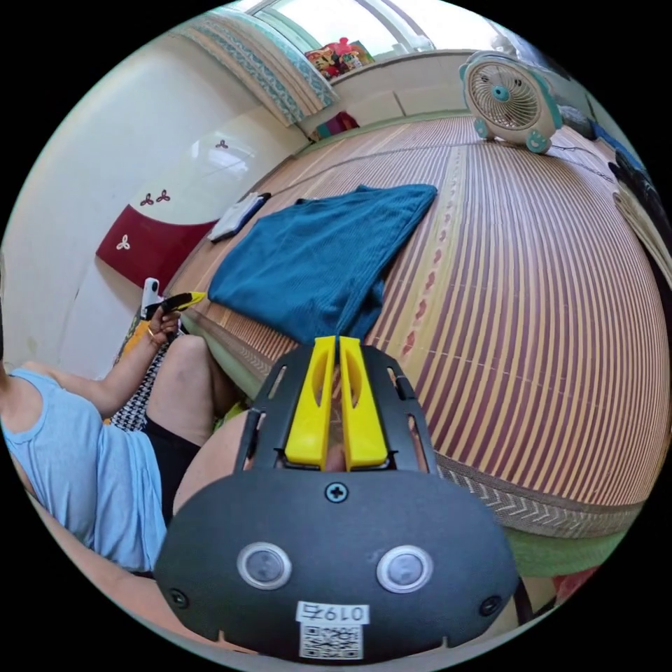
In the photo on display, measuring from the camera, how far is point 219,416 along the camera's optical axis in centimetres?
69.1

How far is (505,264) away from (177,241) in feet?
6.132

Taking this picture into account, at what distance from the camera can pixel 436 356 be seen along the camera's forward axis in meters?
0.211

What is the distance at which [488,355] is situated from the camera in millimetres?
177

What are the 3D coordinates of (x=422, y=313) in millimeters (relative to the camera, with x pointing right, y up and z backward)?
(111, 34, -245)

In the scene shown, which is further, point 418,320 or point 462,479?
point 418,320

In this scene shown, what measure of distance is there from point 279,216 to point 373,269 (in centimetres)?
58.0

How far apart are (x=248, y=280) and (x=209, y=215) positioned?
1373mm

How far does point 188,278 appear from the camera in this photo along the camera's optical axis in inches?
44.16

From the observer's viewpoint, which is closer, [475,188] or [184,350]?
[475,188]

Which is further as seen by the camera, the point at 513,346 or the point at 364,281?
the point at 364,281

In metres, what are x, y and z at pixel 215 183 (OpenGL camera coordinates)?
(-1.049, 1.333, -1.168)

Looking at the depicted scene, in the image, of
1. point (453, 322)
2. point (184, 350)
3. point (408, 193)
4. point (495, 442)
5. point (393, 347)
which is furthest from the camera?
point (184, 350)

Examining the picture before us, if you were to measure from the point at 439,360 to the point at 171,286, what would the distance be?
69.12 inches

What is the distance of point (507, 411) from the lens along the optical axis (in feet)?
0.472

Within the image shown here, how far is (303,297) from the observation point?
1.127 ft

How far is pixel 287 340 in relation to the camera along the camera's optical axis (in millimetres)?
357

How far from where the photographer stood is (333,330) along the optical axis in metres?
0.278

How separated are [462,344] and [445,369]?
35 mm

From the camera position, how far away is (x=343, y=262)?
0.356 metres

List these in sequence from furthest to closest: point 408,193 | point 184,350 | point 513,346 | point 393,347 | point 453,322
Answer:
1. point 184,350
2. point 408,193
3. point 393,347
4. point 453,322
5. point 513,346

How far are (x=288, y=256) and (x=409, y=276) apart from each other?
328 mm

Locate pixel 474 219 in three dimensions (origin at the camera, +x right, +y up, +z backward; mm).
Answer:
(236, 206, -253)
